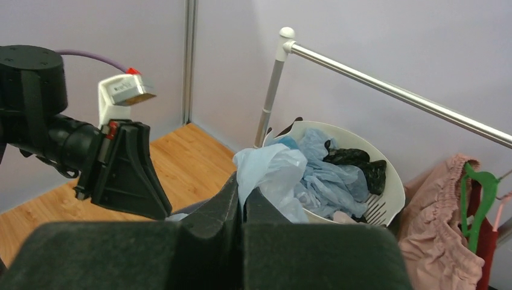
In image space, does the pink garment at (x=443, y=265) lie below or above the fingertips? Below.
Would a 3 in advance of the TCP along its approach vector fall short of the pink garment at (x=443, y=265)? No.
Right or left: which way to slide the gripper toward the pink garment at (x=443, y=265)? Right.
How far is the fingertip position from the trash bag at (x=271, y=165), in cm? Approx. 2.8 cm.
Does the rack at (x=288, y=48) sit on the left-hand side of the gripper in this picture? No.
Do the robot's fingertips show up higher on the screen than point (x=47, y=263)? Yes.
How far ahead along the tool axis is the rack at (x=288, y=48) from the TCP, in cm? Approx. 38.8 cm.
